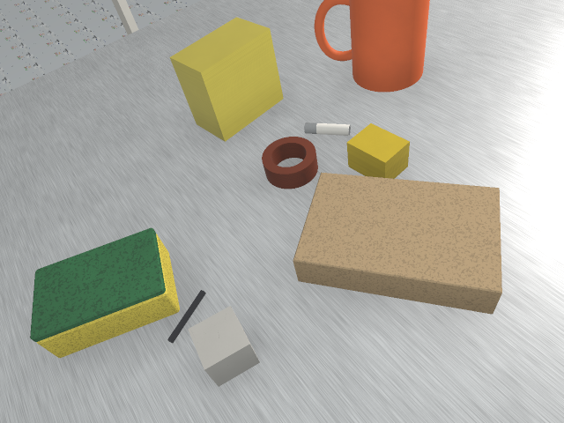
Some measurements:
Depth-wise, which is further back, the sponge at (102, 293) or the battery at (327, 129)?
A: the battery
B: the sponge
A
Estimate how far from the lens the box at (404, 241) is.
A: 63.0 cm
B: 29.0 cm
B
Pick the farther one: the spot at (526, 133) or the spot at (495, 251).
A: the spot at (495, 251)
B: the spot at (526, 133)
B
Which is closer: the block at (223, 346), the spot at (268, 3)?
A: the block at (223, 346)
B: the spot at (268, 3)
A
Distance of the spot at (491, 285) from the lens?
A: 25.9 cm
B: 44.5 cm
A
